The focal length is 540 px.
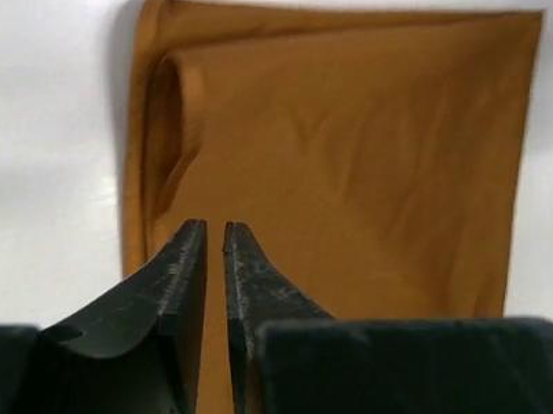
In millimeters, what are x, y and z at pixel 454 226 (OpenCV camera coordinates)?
(108, 11, 339)

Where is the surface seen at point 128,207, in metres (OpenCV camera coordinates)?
(-0.064, 0.000, 0.227)

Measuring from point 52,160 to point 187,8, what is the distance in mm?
82

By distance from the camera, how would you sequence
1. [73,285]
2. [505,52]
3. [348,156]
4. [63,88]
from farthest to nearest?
[505,52], [348,156], [73,285], [63,88]

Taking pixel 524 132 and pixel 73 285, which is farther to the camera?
pixel 524 132

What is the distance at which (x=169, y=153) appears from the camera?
0.229 metres

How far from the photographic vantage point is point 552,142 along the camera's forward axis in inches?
14.33

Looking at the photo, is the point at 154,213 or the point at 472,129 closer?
the point at 154,213

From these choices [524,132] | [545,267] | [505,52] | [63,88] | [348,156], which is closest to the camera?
[63,88]

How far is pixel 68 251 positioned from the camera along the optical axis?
22.3 centimetres

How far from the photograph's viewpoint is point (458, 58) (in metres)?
0.293

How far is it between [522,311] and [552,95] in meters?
0.159

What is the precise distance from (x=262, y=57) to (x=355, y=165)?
0.081 m

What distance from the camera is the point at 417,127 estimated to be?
29.5 centimetres

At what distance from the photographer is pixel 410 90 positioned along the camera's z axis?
0.282m

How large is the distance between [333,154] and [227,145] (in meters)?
0.060

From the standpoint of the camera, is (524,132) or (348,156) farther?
(524,132)

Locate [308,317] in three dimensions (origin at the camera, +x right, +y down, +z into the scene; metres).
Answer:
(0.005, 0.016, 0.083)

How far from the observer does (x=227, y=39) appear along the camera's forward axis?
22.6 centimetres

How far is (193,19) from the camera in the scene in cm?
21.5

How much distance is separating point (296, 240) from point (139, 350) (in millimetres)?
215

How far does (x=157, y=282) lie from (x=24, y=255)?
0.142m

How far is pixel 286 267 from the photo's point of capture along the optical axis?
28.2 cm
